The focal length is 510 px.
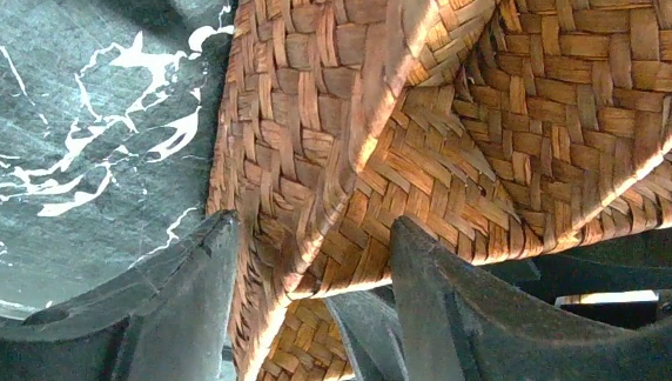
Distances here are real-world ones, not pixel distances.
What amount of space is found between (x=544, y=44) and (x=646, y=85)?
36 millimetres

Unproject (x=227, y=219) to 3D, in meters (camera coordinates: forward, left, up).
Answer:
(0.135, 0.029, -0.008)

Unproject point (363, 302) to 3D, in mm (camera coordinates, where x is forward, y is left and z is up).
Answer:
(185, -10, -40)

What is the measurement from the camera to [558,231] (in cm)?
16.9

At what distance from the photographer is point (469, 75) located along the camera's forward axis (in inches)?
7.72

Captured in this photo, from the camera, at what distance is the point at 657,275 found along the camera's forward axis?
182 millimetres

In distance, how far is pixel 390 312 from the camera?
18.0 centimetres

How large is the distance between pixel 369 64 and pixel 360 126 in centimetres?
1.1

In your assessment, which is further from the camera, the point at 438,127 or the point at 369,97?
the point at 438,127

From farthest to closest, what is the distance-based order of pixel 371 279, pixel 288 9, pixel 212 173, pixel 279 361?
1. pixel 279 361
2. pixel 212 173
3. pixel 371 279
4. pixel 288 9

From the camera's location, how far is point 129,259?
0.804 feet

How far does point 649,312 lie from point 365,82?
175mm

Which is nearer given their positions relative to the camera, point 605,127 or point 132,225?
point 605,127

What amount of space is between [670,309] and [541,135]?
0.088m

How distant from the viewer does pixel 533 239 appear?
0.175 metres

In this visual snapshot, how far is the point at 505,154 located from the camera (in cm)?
18.5

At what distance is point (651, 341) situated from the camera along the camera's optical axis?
0.039m

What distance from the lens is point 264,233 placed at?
0.138 meters

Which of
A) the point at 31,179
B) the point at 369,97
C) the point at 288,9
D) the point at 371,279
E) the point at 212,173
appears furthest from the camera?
the point at 212,173

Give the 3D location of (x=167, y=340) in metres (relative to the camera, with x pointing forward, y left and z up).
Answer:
(0.081, 0.027, -0.024)

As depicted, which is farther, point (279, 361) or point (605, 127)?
point (279, 361)

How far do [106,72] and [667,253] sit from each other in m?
0.201

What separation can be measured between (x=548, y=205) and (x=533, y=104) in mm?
34
